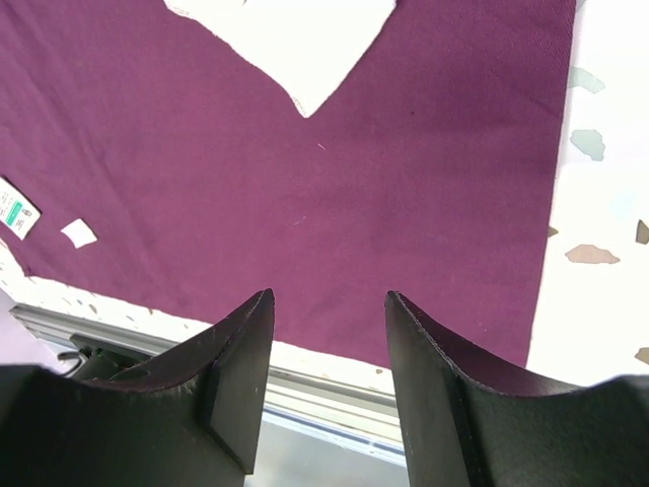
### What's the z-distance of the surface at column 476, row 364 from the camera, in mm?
78 millimetres, roughly.

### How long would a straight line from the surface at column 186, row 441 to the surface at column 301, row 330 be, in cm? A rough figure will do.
approx 26 centimetres

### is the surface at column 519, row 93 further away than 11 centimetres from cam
yes

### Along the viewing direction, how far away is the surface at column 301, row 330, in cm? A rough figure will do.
Close to 32 centimetres.

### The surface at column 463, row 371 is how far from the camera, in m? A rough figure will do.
Depth: 0.07 metres.

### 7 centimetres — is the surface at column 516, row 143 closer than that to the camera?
no

